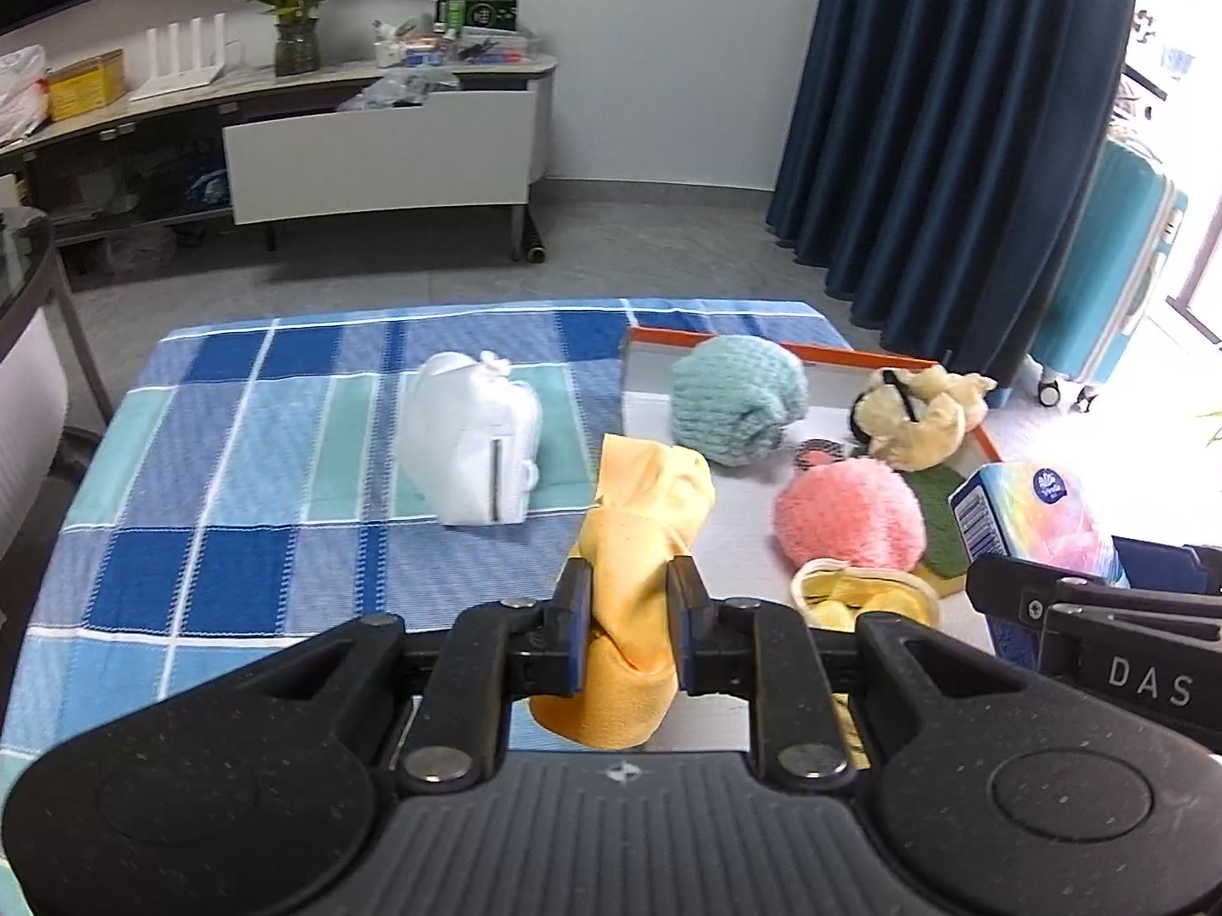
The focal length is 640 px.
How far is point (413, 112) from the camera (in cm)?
101.0
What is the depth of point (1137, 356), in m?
1.611
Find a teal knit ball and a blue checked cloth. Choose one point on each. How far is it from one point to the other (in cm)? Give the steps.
Teal knit ball: at (741, 387), depth ≈ 33.9 cm
Blue checked cloth: at (244, 514), depth ≈ 30.3 cm
Offset across the image ≈ 28.1 cm
Depth offset = 33.9 - 30.3 = 3.6 cm
Straight-line distance = √(offset across the image² + depth offset²) = √(28.1² + 3.6²) = 28.3 cm
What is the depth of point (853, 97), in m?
1.278
